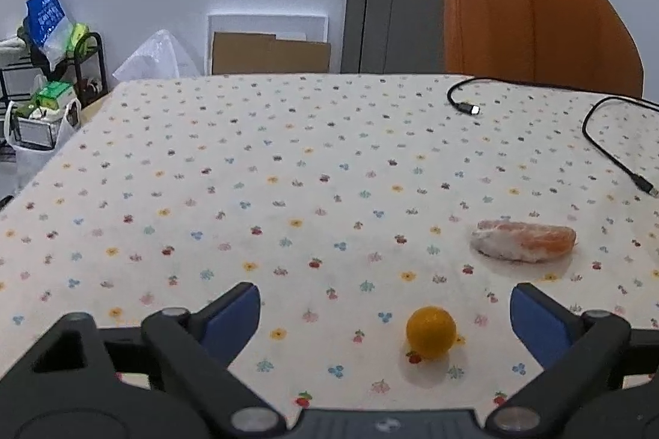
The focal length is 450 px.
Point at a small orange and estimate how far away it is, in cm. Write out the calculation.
Pixel: (429, 331)
Opposite edges: (413, 349), (449, 314)
Size in the image = √((449 - 413)² + (349 - 314)²) = 50 px
Real size ≈ 2.4 cm
Distance = focal length × real size / size in the image = 450 × 2.4 / 50 = 21.6 cm
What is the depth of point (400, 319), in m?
0.224
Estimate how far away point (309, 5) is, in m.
1.571
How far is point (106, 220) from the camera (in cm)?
25.5
